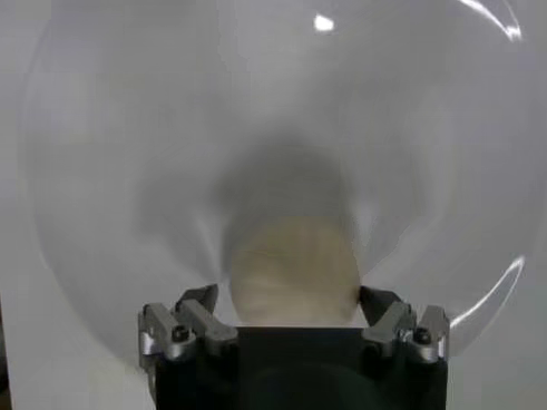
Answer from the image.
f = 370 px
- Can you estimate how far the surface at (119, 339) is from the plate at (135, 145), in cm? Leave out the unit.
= 12.1
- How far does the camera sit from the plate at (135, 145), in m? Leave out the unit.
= 0.231
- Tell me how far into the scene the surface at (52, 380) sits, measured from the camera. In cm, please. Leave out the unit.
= 23.8
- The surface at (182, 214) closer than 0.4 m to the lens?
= Yes
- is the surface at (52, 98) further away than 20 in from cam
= No
